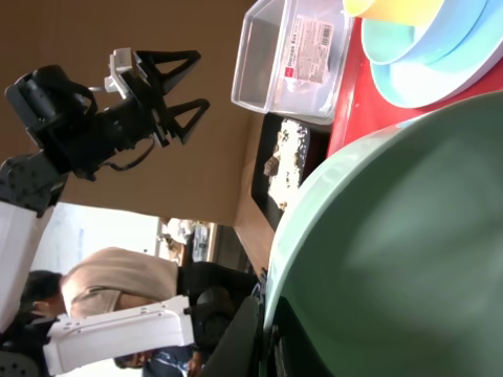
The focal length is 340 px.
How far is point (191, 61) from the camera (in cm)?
43.1
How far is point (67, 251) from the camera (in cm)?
246.7
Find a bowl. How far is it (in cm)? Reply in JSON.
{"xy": [396, 42], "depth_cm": 33.0}
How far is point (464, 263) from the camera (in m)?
0.14
